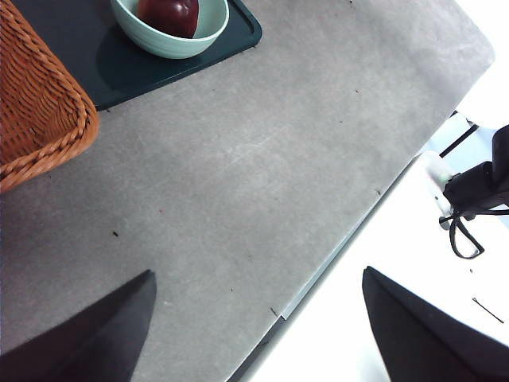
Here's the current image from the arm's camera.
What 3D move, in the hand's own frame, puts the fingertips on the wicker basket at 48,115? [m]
0.167 m left, 0.027 m up, 0.182 m forward.
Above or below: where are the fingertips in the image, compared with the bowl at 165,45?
Below.
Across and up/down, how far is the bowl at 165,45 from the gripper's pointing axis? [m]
0.095 m left, 0.080 m up.
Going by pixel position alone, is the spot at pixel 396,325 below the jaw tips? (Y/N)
Y.
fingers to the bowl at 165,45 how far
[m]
0.306 m.
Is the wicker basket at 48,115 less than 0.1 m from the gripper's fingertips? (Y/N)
N.
